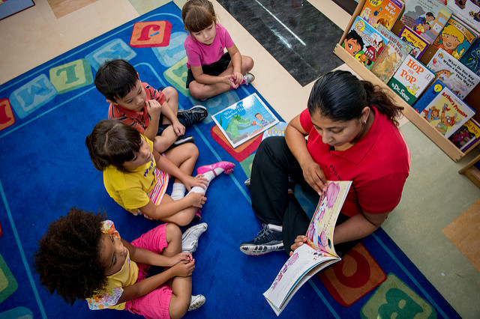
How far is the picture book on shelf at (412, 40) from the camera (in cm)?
181.2
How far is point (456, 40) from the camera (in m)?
1.604
